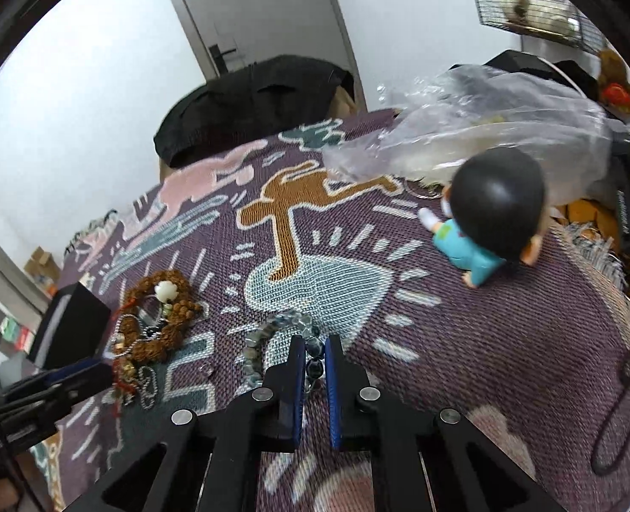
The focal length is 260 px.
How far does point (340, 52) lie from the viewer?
1.263m

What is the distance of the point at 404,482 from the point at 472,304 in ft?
0.434

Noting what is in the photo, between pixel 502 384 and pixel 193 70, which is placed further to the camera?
pixel 193 70

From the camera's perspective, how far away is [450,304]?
5.83 inches

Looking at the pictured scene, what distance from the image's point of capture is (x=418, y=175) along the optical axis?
0.593ft

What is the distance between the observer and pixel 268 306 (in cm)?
18.8

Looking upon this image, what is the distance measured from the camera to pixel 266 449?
0.061 metres

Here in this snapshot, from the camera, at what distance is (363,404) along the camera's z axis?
6.9cm

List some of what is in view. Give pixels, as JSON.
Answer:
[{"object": "clear plastic bag", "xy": [479, 120]}]

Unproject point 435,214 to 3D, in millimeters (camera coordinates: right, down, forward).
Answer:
(103, -37, 207)

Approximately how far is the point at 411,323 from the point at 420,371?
3.2 cm

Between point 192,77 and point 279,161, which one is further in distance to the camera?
point 192,77

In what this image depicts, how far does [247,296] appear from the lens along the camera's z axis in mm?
201

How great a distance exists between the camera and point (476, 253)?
13.6cm

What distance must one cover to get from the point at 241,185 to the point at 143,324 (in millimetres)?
224

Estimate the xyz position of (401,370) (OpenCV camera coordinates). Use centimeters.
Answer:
(4.8, 6.2, 12.9)

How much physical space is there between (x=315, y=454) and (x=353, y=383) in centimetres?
6.6

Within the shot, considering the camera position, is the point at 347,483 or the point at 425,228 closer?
the point at 347,483
